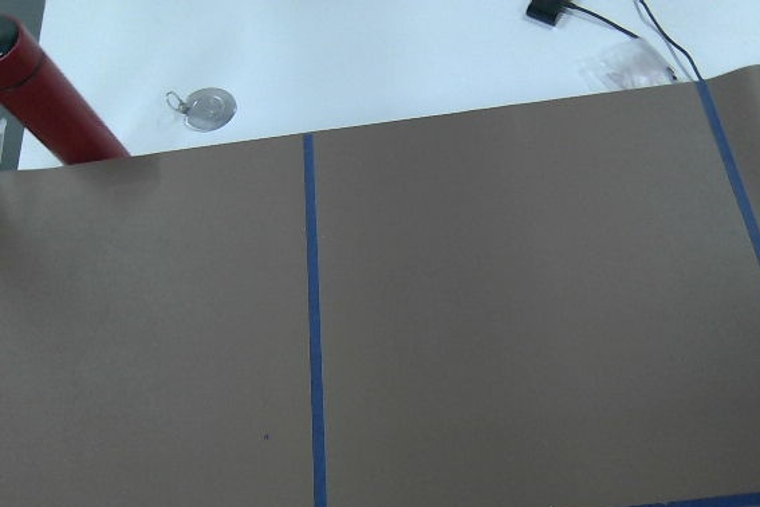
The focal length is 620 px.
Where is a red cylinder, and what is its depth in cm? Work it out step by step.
Pixel: (36, 93)
Endpoints: (21, 121), (68, 82)
Apparent span = sqrt((68 - 21)^2 + (121 - 82)^2) = 61 px
Physical span: about 5.8 cm
Depth = focal length * physical span / apparent span = 620 * 5.8 / 61 = 59.0 cm
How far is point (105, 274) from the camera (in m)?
0.587
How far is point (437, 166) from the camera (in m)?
0.603
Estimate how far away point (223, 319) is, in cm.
56.2
